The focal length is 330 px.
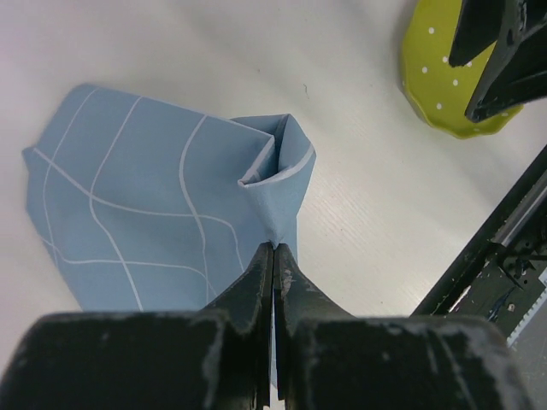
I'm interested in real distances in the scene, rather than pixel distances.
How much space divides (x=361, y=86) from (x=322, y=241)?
0.192 metres

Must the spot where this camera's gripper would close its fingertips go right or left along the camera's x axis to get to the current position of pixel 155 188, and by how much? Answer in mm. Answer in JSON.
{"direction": "left", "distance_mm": 121}

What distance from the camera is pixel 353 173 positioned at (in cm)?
40.8

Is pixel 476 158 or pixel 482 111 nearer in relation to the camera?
pixel 482 111

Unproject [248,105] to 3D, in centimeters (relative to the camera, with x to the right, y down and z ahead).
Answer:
(-3.4, -10.9, 36.9)

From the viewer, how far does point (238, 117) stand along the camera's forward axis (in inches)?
14.44

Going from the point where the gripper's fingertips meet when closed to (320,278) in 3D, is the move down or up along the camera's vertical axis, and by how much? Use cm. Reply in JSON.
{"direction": "down", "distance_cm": 7.3}

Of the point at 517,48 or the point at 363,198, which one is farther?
the point at 363,198

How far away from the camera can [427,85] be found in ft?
1.341

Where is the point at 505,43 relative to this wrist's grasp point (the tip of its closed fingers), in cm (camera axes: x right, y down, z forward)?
(12.3, -10.5, 2.6)

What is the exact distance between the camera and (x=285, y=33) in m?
0.370

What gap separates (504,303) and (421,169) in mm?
245

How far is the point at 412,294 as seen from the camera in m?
0.449

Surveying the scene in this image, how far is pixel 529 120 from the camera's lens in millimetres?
465

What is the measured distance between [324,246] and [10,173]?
0.339 metres

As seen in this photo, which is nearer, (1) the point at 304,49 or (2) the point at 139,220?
(2) the point at 139,220

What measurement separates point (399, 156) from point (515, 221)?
0.218 meters

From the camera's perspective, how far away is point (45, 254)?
0.336 metres

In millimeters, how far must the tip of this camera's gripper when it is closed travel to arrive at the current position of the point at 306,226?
253

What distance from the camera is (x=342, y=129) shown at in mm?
398

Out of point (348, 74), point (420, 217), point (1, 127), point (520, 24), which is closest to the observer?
point (520, 24)

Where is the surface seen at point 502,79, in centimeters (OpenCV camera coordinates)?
(13.3, -7.4, 19.6)

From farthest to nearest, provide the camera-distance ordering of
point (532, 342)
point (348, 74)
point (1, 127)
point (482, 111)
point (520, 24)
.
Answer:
point (532, 342) > point (348, 74) > point (1, 127) > point (482, 111) > point (520, 24)

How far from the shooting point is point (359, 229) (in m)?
0.418

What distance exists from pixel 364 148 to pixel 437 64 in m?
0.138

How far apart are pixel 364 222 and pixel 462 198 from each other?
150mm

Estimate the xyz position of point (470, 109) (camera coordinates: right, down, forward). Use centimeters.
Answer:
(13.1, -6.5, 22.6)
